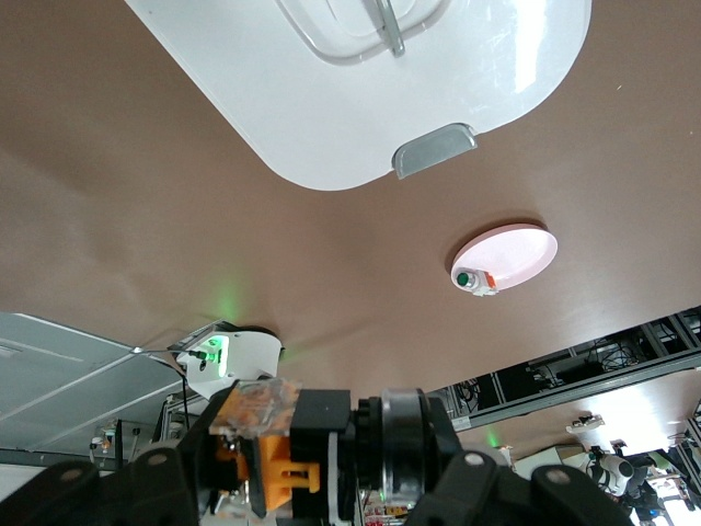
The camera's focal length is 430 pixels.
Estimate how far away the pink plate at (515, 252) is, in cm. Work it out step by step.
Real size ≈ 17.5 cm
Edge pixels: (451, 275), (555, 240)
Size in pixels = sqrt((555 - 451)^2 + (275 - 240)^2) = 110 px
Distance = focal length * real size / size in pixels = 430 * 17.5 / 110 = 68.4 cm
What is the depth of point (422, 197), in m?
0.587
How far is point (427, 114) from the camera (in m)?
0.291
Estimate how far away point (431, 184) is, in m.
0.566
